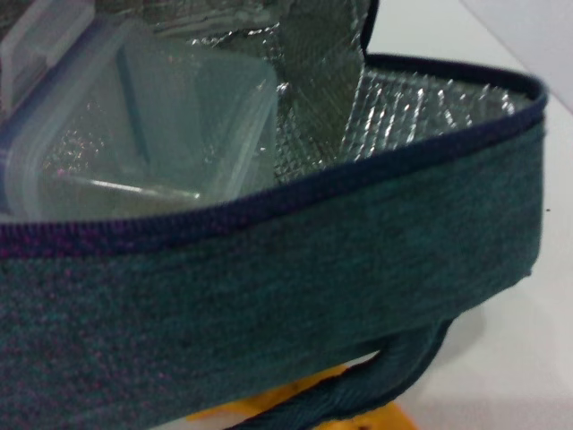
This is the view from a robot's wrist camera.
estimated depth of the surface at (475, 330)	27.3 centimetres.
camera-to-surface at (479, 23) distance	42.7 centimetres.
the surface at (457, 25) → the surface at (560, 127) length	11.7 centimetres.
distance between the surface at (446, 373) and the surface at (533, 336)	5.3 centimetres.
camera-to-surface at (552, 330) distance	27.8 centimetres.
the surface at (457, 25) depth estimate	42.4 centimetres.
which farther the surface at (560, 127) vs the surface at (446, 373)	The surface at (560, 127).
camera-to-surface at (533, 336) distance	27.5 centimetres.
